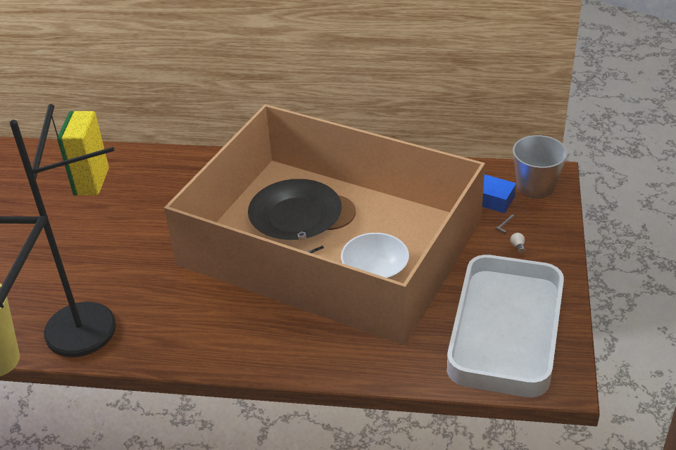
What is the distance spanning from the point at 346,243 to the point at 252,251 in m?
0.192

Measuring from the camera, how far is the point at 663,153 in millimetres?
3084

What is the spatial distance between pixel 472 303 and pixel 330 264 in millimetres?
237

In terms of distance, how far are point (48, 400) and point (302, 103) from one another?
39.92 inches

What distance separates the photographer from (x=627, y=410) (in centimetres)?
234.5

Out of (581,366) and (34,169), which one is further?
(581,366)

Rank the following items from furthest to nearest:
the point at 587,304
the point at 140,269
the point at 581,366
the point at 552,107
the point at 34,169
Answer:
the point at 552,107 > the point at 140,269 > the point at 587,304 > the point at 581,366 > the point at 34,169

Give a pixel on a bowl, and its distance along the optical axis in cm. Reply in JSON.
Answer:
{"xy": [376, 254], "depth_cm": 153.8}

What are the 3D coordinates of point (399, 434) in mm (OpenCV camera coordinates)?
(147, 500, 2321)

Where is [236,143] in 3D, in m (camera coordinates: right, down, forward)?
(-0.167, -0.135, 1.610)

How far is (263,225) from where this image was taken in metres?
1.587

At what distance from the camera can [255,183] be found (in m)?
1.694

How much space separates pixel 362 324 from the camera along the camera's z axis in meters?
1.422

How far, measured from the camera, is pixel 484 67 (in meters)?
1.996

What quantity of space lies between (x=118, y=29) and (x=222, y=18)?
230mm

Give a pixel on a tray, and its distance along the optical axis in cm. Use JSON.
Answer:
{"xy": [506, 326], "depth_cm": 142.0}

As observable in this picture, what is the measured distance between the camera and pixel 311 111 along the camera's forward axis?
2126 mm

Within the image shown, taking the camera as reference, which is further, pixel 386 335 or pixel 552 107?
pixel 552 107

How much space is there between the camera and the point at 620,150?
310.4cm
